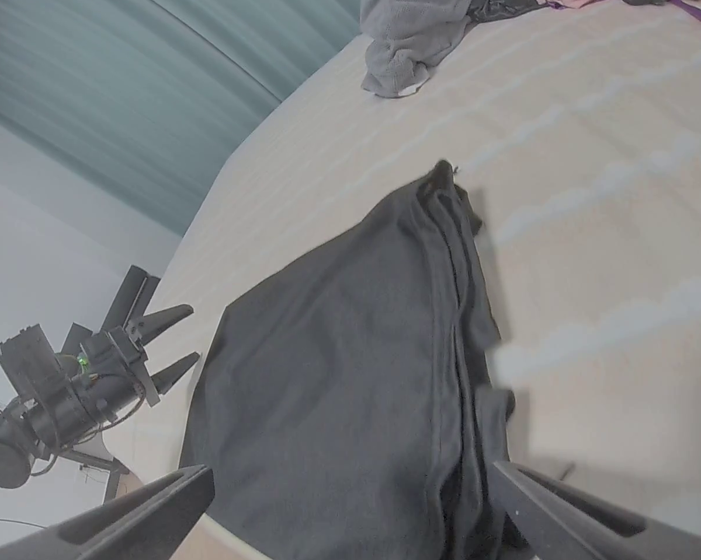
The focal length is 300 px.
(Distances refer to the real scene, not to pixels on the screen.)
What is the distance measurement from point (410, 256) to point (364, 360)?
0.216 ft

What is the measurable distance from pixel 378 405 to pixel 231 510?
0.15 m

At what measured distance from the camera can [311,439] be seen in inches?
6.24

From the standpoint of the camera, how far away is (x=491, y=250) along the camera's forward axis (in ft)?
0.52

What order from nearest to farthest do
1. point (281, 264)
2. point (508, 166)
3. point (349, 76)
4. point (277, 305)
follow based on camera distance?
point (508, 166) → point (277, 305) → point (281, 264) → point (349, 76)

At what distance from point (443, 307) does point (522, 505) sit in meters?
0.10

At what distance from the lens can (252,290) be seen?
1.091 feet

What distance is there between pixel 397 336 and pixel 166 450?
367 millimetres

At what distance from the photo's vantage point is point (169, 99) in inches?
59.52

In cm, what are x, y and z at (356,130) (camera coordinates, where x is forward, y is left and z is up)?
(39.7, -0.8, 20.4)

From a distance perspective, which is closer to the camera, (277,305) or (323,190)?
(277,305)

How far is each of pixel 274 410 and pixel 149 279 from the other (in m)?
2.61

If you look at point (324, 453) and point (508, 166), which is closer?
point (324, 453)

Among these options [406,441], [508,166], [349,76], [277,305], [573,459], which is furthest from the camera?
[349,76]

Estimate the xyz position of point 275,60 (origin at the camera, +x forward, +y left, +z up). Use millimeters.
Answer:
(1358, 369, 1126)

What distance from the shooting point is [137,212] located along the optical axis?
227.3 centimetres

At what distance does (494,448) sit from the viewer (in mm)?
98

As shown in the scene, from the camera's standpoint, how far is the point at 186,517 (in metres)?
0.06

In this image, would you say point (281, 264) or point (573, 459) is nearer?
point (573, 459)

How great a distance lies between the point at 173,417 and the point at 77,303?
7.892 feet

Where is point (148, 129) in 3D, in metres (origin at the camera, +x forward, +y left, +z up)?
(1.665, 1.292, 1.020)

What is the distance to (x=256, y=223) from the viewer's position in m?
0.48

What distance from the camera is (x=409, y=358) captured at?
0.475 feet
